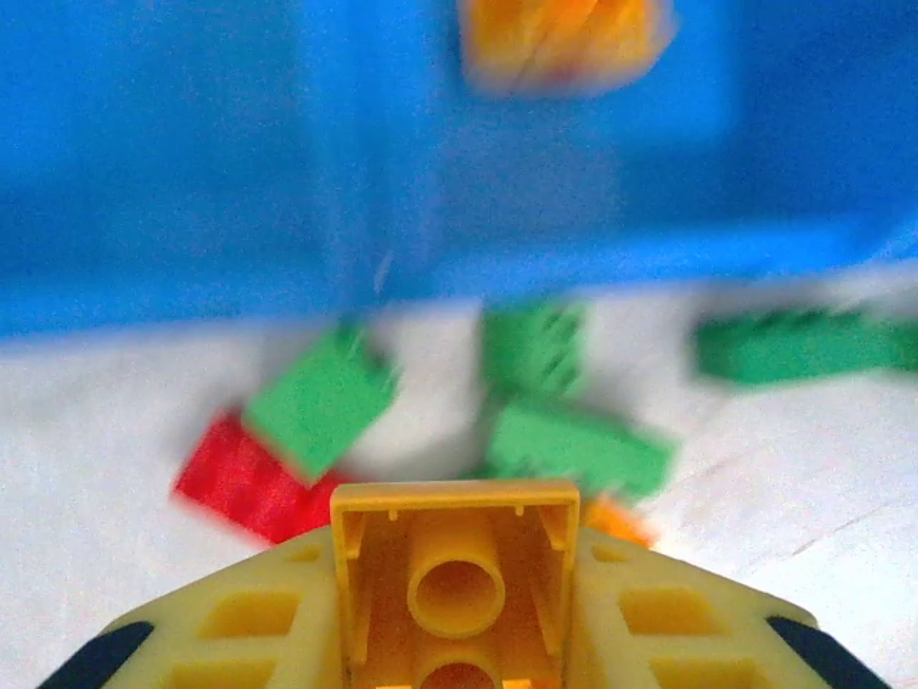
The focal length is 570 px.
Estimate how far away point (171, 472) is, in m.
0.20
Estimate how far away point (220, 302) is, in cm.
14.8
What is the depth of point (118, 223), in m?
0.19
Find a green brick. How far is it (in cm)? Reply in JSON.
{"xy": [336, 391], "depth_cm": 17.7}
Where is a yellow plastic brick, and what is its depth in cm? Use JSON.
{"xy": [485, 556], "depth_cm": 7.4}
